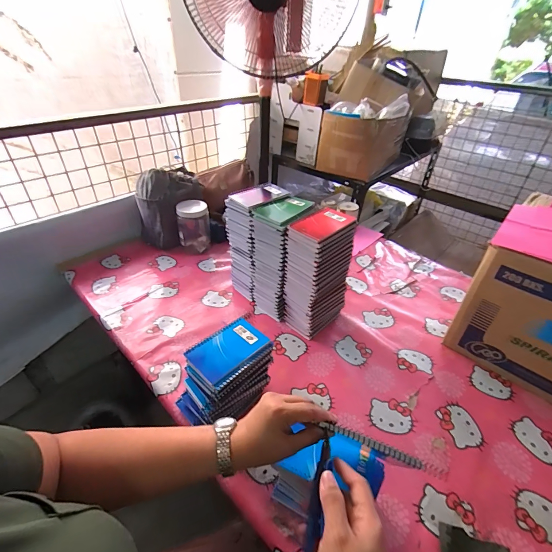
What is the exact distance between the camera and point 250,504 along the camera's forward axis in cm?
49.3

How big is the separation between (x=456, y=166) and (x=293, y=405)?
178.0 centimetres

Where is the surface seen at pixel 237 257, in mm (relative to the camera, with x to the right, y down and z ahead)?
(-102, -49, 829)

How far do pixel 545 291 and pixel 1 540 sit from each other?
76.1 centimetres

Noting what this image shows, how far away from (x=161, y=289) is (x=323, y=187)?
46.01 inches

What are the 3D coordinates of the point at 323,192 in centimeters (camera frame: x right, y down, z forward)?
(26.1, -46.1, 171.6)

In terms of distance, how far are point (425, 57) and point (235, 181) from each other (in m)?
1.05

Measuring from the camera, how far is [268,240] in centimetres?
69.6

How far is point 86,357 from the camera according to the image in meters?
1.14

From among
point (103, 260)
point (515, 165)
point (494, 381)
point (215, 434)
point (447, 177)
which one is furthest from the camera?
point (447, 177)

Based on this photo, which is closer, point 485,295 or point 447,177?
point 485,295

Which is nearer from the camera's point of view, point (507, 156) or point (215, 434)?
point (215, 434)

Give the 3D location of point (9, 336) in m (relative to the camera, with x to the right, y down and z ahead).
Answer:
(-0.751, 0.169, 0.882)

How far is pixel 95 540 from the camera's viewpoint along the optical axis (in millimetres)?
245

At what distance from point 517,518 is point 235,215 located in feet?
2.50

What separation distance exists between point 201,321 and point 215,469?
463 mm

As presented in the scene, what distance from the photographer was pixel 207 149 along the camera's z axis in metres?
1.19

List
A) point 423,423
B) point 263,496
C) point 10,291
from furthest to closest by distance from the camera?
1. point 10,291
2. point 423,423
3. point 263,496

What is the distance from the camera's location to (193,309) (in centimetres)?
83.7

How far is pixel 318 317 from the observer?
75.4 cm

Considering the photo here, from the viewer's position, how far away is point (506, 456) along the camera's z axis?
560 millimetres

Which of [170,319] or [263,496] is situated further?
[170,319]

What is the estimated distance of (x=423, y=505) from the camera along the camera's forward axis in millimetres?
499
